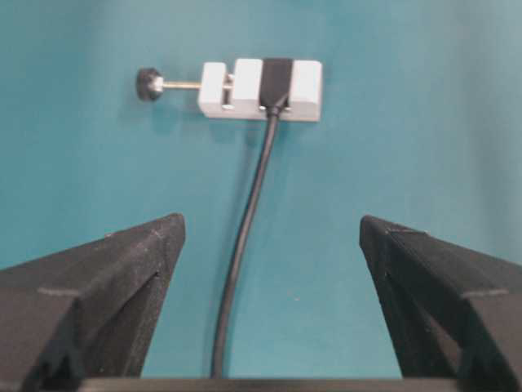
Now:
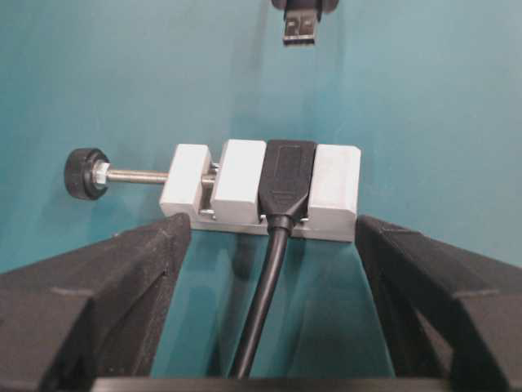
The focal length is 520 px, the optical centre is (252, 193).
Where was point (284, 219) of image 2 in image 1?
[275, 109]
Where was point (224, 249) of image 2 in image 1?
[239, 130]
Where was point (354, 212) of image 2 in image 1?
[317, 103]
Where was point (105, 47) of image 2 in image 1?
out of view
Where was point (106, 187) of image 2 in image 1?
[162, 93]
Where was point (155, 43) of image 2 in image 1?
out of view
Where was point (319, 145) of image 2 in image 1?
[295, 61]
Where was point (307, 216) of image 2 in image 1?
[289, 106]
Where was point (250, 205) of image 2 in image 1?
[254, 101]
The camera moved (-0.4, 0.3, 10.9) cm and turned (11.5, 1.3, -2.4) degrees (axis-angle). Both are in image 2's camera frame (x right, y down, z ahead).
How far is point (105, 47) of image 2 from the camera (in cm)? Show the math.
In image 1: out of view, so can't triangulate
Depth by eye ≈ 25.0 cm
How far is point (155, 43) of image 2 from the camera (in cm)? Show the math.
In image 1: out of view, so can't triangulate
Depth by eye ≈ 24.7 cm
